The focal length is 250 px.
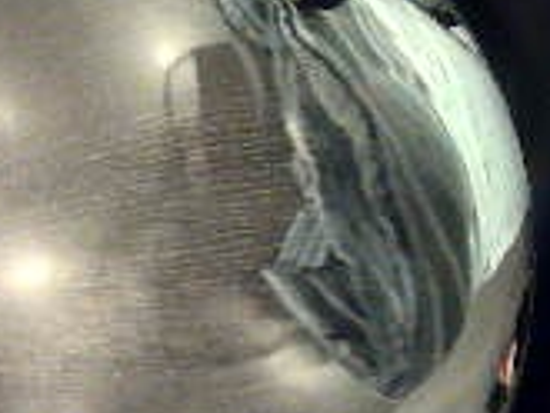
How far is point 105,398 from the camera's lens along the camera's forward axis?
0.07 m

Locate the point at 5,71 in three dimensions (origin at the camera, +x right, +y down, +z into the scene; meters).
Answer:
(-0.092, -0.067, 0.058)

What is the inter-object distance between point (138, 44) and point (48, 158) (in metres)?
0.06

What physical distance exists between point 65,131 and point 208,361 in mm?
101

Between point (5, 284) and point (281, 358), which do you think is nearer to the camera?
point (5, 284)

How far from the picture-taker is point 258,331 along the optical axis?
91 mm

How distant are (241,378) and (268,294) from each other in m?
0.03

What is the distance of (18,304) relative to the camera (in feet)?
0.17

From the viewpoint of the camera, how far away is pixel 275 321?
93 millimetres

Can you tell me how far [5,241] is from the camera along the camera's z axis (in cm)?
5.3

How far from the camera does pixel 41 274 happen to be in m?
0.06

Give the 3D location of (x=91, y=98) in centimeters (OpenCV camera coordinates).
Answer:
(-5.7, -4.3, 7.2)

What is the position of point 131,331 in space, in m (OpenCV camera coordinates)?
(-0.045, 0.044, 0.072)

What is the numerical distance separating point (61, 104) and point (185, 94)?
45mm

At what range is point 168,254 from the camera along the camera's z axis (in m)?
0.08

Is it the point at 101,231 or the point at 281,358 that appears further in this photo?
the point at 281,358

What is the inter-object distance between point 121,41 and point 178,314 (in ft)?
0.34

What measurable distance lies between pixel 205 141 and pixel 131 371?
8.8 centimetres

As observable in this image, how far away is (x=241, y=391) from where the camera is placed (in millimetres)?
89

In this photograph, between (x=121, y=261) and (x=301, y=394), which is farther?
(x=301, y=394)

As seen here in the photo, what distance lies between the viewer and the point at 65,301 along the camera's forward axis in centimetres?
6.2
